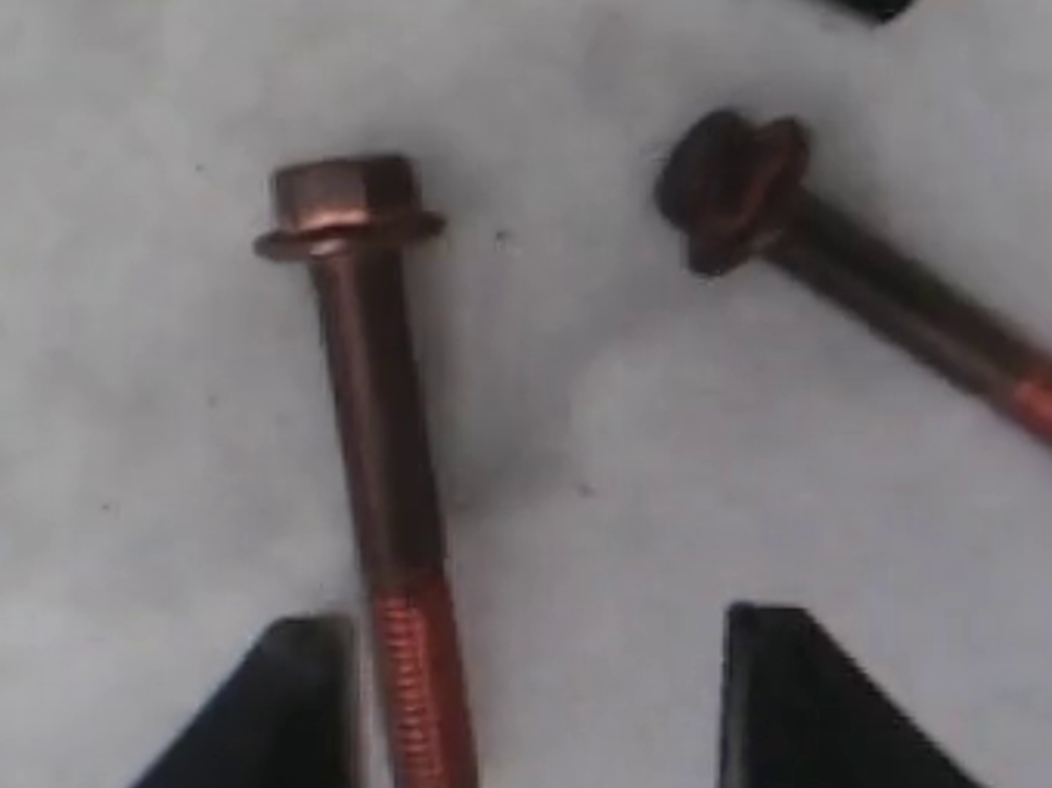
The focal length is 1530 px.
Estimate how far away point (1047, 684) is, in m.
0.18
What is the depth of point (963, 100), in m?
0.17
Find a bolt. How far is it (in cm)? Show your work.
Position in the image: (352, 218)
Edges: (345, 158), (380, 697)
Span in pixels = sqrt((380 - 345)**2 + (697 - 158)**2) = 540 px
Physical span ~ 5.6 cm
Distance from the camera = focal length * physical span / span in pixels = 1530 * 5.6 / 540 = 15.9 cm
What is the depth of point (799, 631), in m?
0.11
